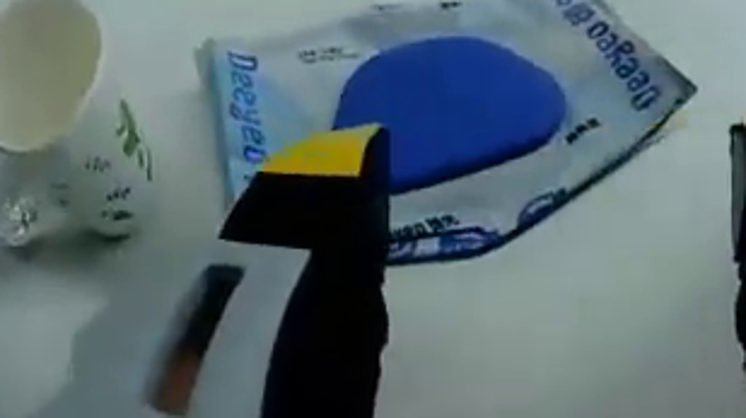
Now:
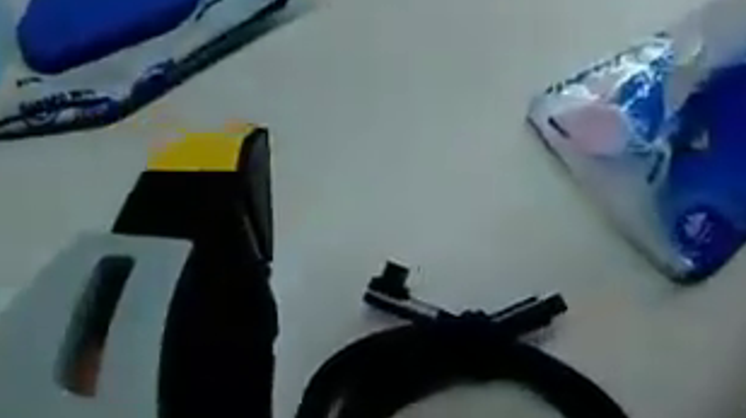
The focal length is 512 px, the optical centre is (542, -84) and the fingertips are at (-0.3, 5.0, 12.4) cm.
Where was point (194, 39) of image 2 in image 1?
[578, 168]
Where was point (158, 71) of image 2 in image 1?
[545, 201]
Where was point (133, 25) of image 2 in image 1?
[497, 146]
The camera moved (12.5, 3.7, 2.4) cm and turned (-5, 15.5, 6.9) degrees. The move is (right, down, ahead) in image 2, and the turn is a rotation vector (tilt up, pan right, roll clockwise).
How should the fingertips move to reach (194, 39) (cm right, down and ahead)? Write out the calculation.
Match in image 1: (578, 168)
Lens distortion: too large to triangulate
Depth ≈ 18.2 cm
Right of the camera ≈ -15.3 cm
Down from the camera ≈ 5.4 cm
Offset = (right, down, depth) - fingertips = (-15.3, 5.4, 18.2) - (-0.3, 5.0, 12.4) = (-15.0, 0.4, 5.8) cm
Between the fingers? no
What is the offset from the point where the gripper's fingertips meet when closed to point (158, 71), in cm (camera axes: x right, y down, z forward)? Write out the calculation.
Match in image 1: (545, 201)
Lens distortion: too large to triangulate
Depth ≈ 16.3 cm
Right of the camera ≈ -16.2 cm
Down from the camera ≈ 6.5 cm
Offset = (right, down, depth) - fingertips = (-16.2, 6.5, 16.3) - (-0.3, 5.0, 12.4) = (-15.9, 1.5, 3.9) cm
Between the fingers? no
